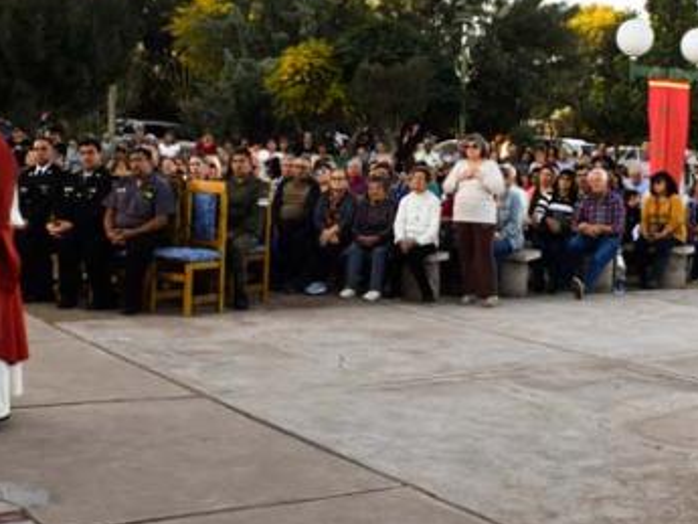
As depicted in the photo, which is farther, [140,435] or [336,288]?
[336,288]

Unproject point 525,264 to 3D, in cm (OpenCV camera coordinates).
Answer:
(179, 2, 1232)

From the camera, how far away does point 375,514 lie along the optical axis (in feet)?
15.7

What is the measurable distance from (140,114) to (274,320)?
35775 millimetres

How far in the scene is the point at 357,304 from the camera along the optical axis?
11093 millimetres

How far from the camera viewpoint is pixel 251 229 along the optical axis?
10.9 m

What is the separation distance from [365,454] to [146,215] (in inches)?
185

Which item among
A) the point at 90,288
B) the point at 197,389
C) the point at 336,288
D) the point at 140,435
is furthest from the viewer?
the point at 336,288

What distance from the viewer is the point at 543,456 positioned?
582 centimetres

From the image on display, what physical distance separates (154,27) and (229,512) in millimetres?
38978

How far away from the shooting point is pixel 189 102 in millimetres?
31673

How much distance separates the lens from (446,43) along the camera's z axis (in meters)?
30.0

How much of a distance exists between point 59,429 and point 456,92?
24.6 meters

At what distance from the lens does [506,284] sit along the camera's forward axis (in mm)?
12312

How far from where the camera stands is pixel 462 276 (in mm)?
11637

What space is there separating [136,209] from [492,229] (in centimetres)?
345

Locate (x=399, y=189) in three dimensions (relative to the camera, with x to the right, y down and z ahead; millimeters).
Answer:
(512, -732, 12222)

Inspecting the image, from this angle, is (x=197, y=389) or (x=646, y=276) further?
(x=646, y=276)

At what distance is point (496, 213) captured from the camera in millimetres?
11607

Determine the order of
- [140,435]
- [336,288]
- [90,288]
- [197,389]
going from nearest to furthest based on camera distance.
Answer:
[140,435], [197,389], [90,288], [336,288]

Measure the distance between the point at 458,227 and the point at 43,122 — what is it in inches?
749

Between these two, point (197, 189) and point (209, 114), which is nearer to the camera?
point (197, 189)

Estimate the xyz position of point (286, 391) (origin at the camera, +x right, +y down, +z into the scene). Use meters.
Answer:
(-0.36, 0.75, 7.05)
